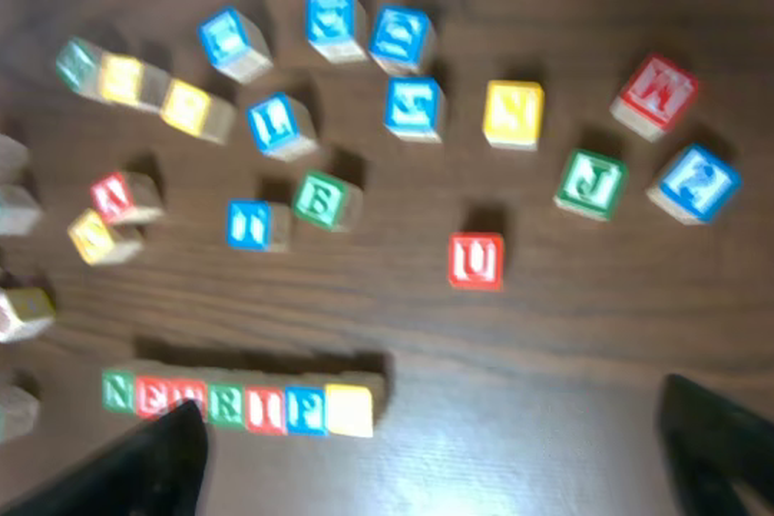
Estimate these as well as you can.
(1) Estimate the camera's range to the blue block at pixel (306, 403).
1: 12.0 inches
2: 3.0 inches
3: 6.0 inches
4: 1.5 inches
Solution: 1: 12.0 inches
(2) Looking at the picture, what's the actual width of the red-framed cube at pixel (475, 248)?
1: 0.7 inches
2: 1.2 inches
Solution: 2: 1.2 inches
